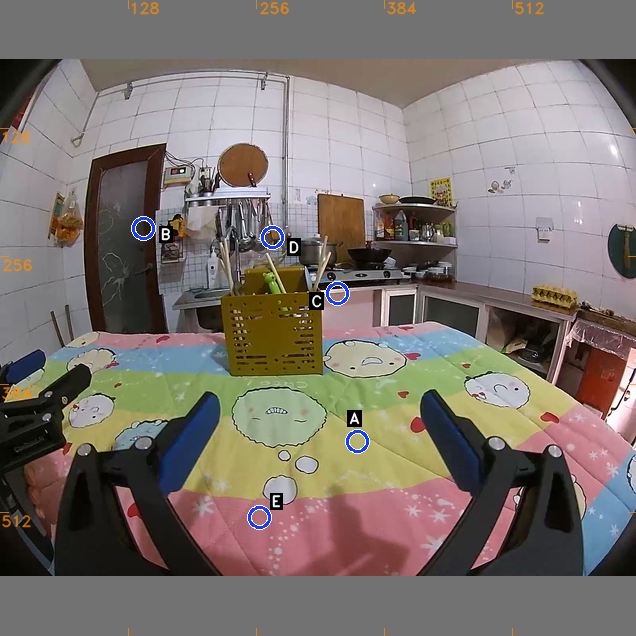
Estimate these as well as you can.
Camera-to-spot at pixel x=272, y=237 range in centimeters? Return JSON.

{"value_cm": 161.2}

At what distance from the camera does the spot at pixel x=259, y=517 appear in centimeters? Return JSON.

{"value_cm": 13.4}

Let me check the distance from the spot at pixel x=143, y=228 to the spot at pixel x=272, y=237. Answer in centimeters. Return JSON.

{"value_cm": 94.3}

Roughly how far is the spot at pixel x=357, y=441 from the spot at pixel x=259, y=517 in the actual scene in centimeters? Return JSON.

{"value_cm": 12.3}

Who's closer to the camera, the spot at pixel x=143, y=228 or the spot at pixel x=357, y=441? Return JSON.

{"value": "spot at pixel x=357, y=441"}

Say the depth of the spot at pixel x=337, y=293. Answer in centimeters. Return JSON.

{"value_cm": 141.5}

